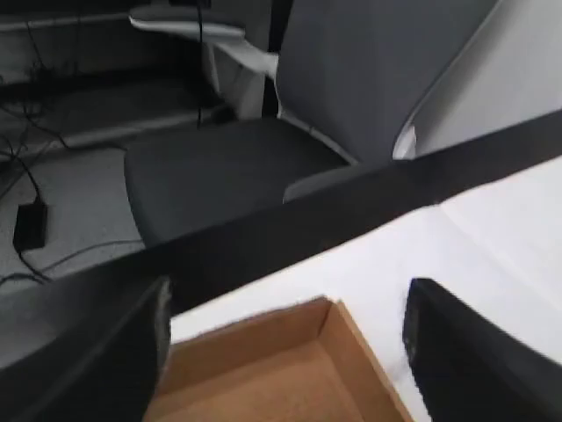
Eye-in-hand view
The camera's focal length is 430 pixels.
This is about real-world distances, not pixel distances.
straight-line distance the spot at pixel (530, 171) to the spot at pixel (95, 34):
83.4 inches.
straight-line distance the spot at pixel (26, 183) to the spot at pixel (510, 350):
64.0 inches.
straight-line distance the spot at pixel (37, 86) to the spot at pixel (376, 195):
67.5 inches.
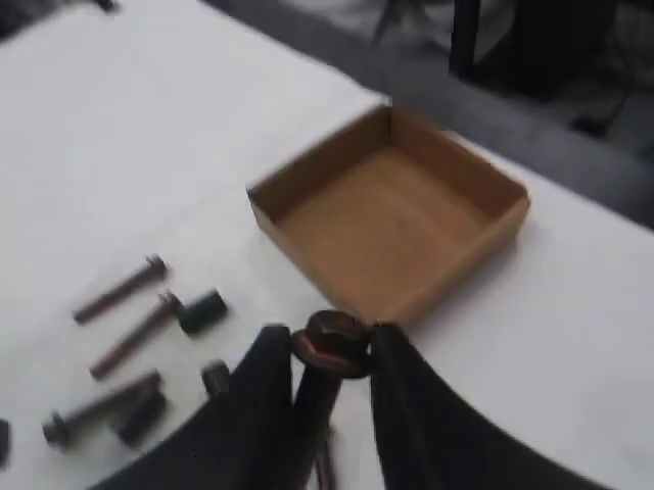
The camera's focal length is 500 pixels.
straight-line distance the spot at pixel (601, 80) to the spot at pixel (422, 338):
62.1 inches.
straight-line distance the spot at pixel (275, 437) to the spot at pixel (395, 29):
71.9 inches.
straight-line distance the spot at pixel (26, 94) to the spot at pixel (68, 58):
2.5 inches.
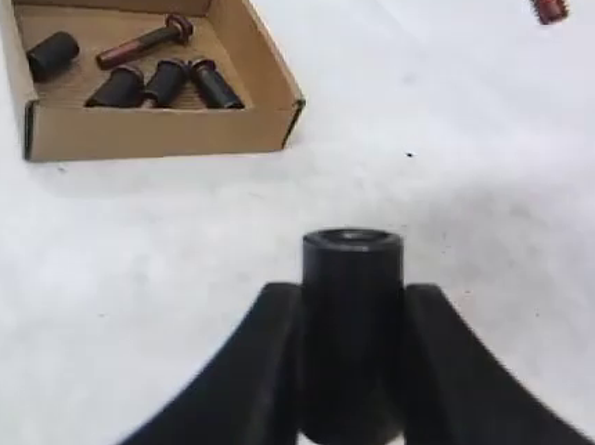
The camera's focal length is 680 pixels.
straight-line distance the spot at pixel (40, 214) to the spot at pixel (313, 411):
10.3 inches.
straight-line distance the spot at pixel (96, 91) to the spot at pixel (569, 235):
12.4 inches.
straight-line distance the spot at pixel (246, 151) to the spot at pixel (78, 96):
4.0 inches.
